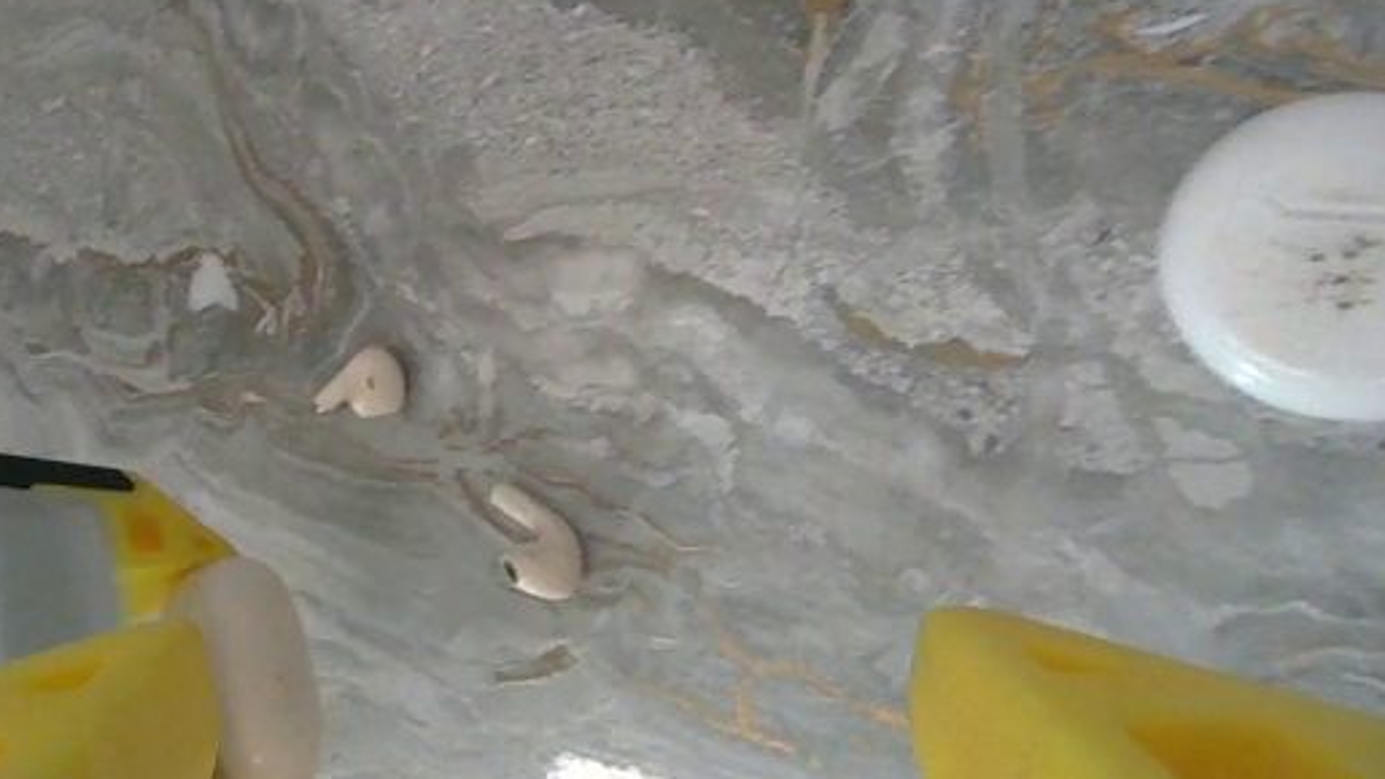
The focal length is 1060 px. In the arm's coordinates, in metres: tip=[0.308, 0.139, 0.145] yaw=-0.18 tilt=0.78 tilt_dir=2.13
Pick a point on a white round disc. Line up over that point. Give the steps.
White round disc: pixel (1305, 254)
Where the gripper would land: (936, 505)
Error right in the image ≈ 0.061 m
Error up in the image ≈ 0.042 m
Image right, in the arm's axes = (cos(yaw), sin(yaw)) = (cos(-0.18), sin(-0.18)) = (0.984, -0.179)
Image up, in the arm's axes = (-sin(yaw), cos(yaw)) = (0.179, 0.984)
Move = error right · image right + error up · image up = 0.061 · (0.984, -0.179) + 0.042 · (0.179, 0.984) = (0.068, 0.030) m
Goal = tip + move = (0.308, 0.139) + (0.068, 0.030) = (0.376, 0.169) m
Distance to move = √(0.068² + 0.030²) = 0.074 m
Already lined up (within 0.02 m)? 0.074 ≥ 0.02, so no
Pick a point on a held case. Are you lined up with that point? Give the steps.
Held case: pixel (257, 677)
Where the gripper would land: (936, 505)
Error right in the image ≈ -0.127 m
Error up in the image ≈ -0.035 m
Image right, in the arm's axes = (cos(yaw), sin(yaw)) = (cos(-0.18), sin(-0.18)) = (0.984, -0.179)
Image up, in the arm's axes = (-sin(yaw), cos(yaw)) = (0.179, 0.984)
Move = error right · image right + error up · image up = -0.127 · (0.984, -0.179) + (-0.035) · (0.179, 0.984) = (-0.131, -0.012) m
Goal = tip + move = (0.308, 0.139) + (-0.131, -0.012) = (0.177, 0.127) m
Distance to move = √((-0.131)² + (-0.012)²) = 0.132 m
Lined up (within 0.02 m)? 0.132 ≥ 0.02, so no
